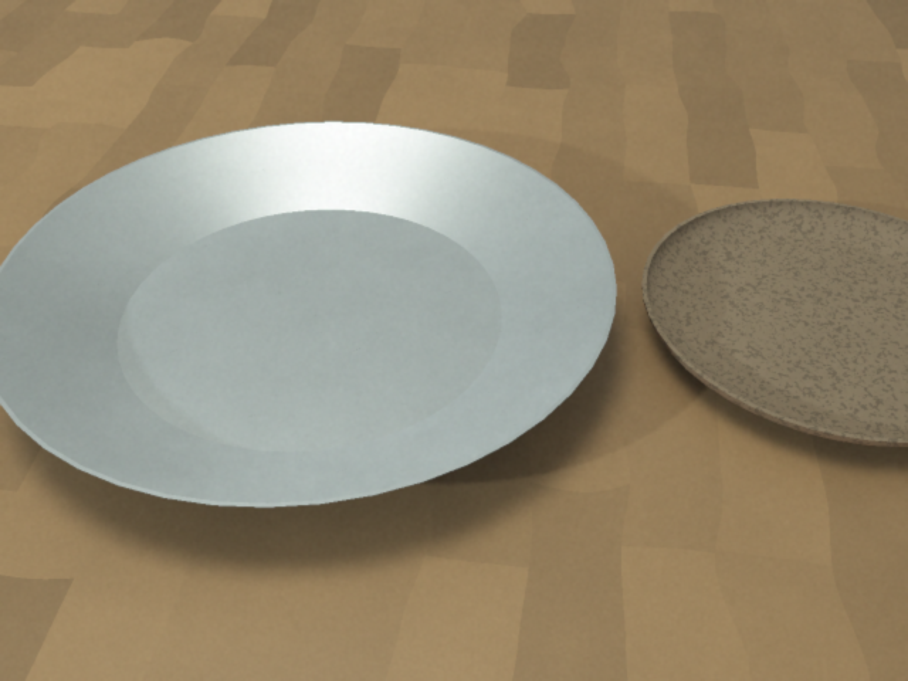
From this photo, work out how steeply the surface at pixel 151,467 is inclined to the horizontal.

29°.

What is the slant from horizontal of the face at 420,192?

27°.

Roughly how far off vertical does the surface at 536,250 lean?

62°.

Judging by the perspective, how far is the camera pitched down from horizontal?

41°.

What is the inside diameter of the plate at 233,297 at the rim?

24.6 cm.

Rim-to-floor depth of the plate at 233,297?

2.4 cm.

